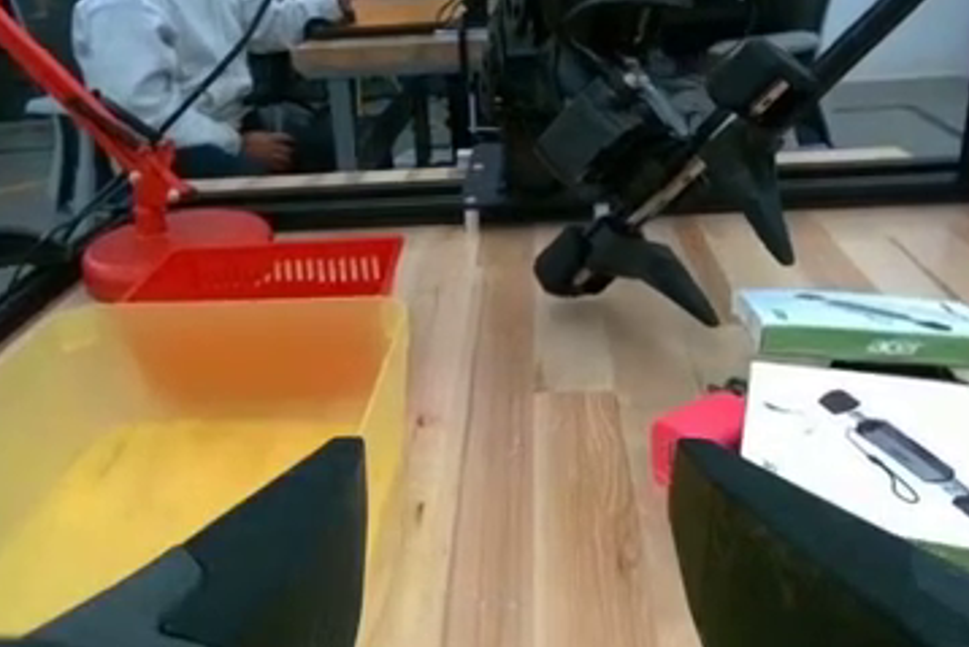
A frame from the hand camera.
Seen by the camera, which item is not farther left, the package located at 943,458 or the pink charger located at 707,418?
the package

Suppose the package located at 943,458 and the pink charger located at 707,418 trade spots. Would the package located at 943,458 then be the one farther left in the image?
yes

